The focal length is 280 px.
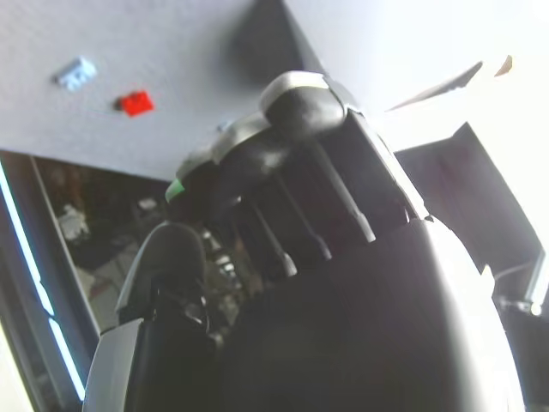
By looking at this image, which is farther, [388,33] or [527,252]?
[527,252]

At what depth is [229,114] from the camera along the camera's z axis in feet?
1.534

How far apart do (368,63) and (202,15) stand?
16.9 cm

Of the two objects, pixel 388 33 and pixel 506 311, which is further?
pixel 506 311

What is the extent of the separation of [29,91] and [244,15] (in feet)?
0.743

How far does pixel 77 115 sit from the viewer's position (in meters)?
0.323

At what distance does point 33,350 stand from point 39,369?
3.1 cm

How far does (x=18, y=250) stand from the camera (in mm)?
475

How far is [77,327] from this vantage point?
1.641 feet

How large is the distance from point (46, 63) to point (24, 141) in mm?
125

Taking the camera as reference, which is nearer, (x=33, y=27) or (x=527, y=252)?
(x=33, y=27)

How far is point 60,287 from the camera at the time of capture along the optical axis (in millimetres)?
510

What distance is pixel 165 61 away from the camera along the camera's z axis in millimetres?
308

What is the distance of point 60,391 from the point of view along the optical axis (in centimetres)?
42.4

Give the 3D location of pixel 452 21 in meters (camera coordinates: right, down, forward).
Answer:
(0.133, -0.164, 0.232)

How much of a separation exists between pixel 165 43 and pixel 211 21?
0.052 m

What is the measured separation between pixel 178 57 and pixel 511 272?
2.103 ft

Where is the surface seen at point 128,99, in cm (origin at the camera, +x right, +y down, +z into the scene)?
(-19.4, -13.9, 32.9)

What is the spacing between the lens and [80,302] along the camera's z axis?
0.527 metres

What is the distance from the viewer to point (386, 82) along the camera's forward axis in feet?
0.795

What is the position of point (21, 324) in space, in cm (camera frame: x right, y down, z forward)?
(-42.2, 16.5, 42.5)
